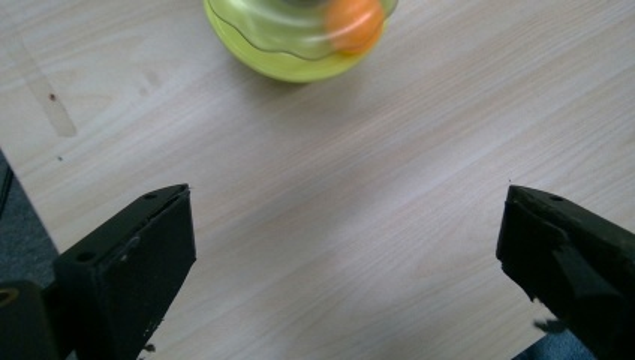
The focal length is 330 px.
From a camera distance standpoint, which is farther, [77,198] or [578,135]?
[578,135]

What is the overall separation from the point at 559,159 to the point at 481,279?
8.7cm

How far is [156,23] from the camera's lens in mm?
177

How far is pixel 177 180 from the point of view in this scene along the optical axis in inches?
6.84

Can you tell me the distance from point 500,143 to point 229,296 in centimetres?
17.7

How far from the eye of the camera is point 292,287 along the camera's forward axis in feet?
0.573

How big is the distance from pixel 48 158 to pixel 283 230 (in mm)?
129

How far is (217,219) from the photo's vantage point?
17.4 cm

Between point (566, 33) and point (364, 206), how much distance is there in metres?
0.167

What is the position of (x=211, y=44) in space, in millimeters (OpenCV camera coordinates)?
(-58, -75, 179)

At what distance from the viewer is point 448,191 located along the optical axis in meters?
0.186

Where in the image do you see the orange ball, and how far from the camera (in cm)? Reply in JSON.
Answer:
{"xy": [354, 23], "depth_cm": 13.4}

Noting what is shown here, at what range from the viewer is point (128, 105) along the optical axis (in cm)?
17.3

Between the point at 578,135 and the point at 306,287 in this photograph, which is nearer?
the point at 306,287

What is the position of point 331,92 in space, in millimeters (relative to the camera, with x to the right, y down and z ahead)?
(8, -50, 183)

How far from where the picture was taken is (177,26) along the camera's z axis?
7.01 inches

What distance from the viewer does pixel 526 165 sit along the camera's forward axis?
0.192 metres

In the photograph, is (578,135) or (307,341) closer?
(307,341)
